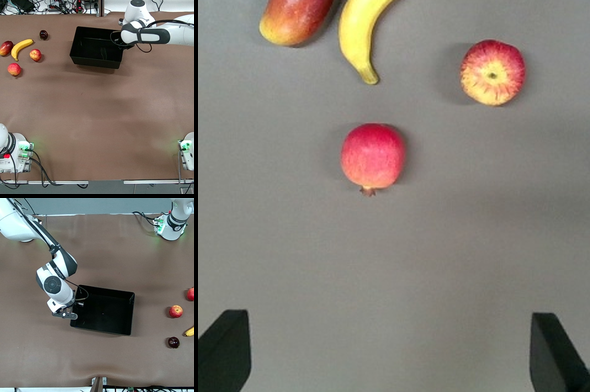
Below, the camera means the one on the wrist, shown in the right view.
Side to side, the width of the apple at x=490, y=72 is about 72 millimeters.
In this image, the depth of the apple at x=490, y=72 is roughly 528 millimeters.
